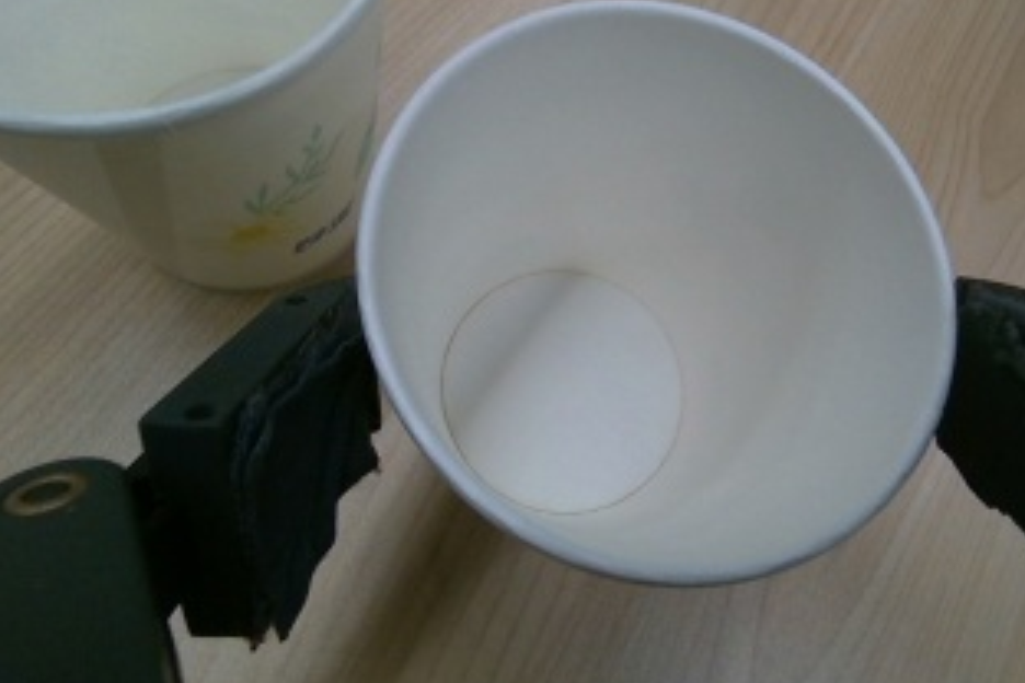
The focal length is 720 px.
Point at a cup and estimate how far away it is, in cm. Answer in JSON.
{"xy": [655, 270], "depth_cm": 14.6}
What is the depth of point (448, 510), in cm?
14.5
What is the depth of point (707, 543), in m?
0.077
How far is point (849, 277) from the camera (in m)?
0.094
